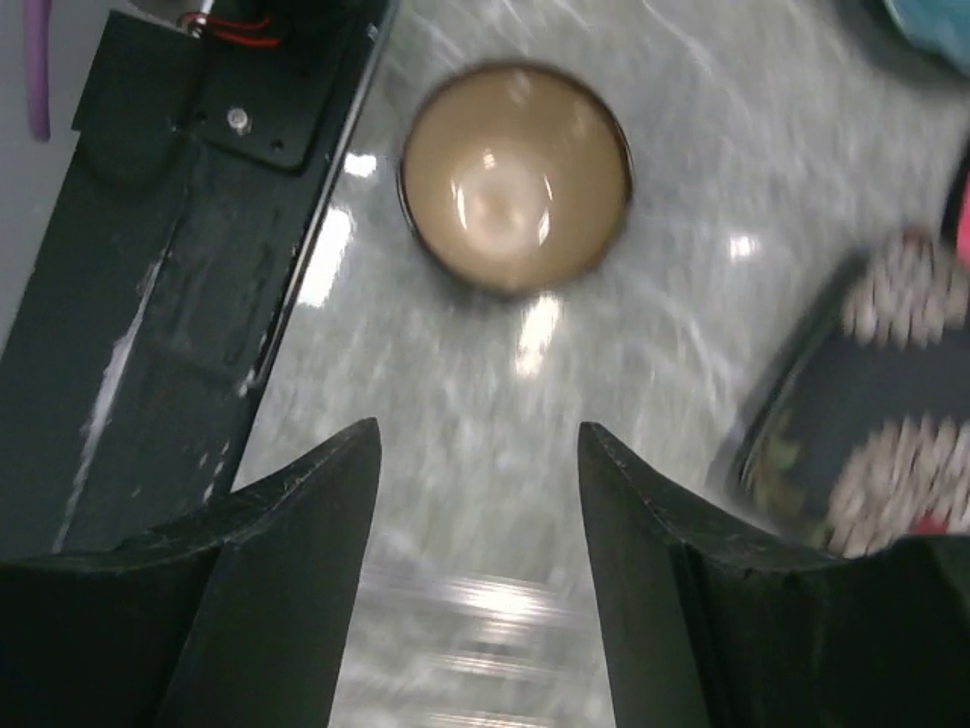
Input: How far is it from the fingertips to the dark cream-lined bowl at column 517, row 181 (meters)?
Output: 0.217
